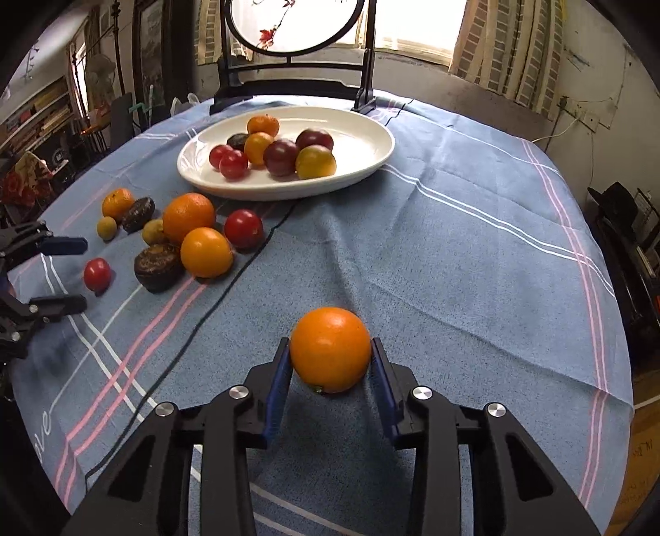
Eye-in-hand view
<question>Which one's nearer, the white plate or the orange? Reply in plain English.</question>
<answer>The orange is the nearer one.</answer>
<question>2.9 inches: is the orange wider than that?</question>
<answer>no</answer>
